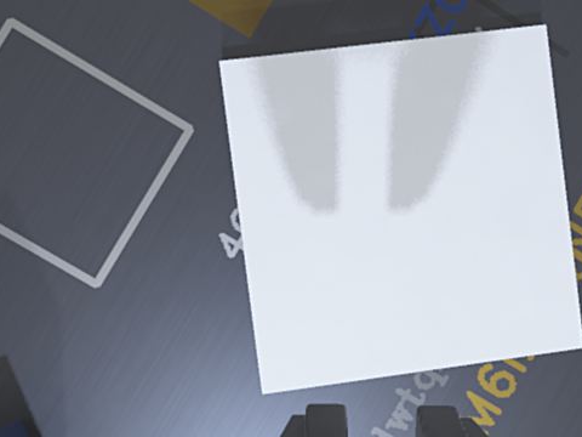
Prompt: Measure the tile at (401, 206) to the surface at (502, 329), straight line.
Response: 4.8 centimeters

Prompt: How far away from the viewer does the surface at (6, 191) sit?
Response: 20.7 centimeters

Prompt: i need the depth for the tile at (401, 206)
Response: 20.0 centimeters

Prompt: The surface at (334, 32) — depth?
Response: 20.8 centimeters

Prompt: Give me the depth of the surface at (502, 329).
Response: 20.1 centimeters

